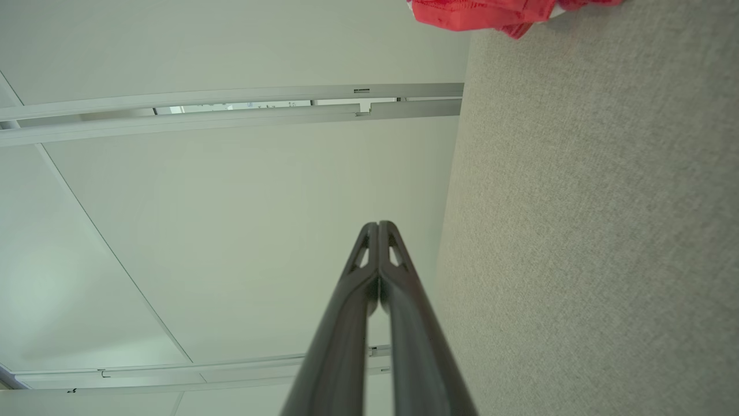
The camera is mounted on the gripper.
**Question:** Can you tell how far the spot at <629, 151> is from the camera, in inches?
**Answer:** 5.6 in.

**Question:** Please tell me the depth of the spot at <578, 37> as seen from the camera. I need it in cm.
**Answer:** 16.8 cm from the camera.

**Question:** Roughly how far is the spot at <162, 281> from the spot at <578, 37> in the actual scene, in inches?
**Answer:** roughly 40.5 in

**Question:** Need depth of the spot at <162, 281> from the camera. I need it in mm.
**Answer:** The spot at <162, 281> sits about 817 mm away.

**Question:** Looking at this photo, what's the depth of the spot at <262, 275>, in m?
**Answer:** The camera is 0.857 m from the spot at <262, 275>.

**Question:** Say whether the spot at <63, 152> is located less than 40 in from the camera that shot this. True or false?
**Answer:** true

